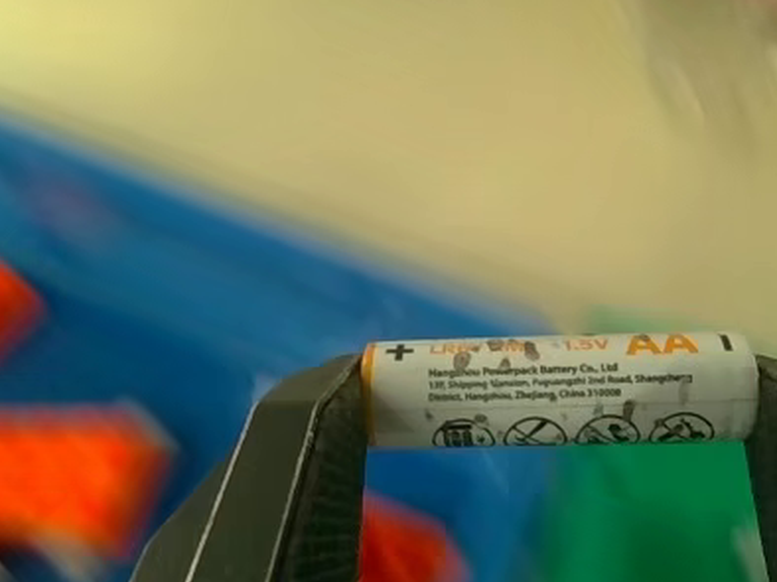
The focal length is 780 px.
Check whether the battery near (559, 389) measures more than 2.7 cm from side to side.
no

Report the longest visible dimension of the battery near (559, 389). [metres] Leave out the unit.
0.046

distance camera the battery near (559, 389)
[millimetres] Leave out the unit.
94

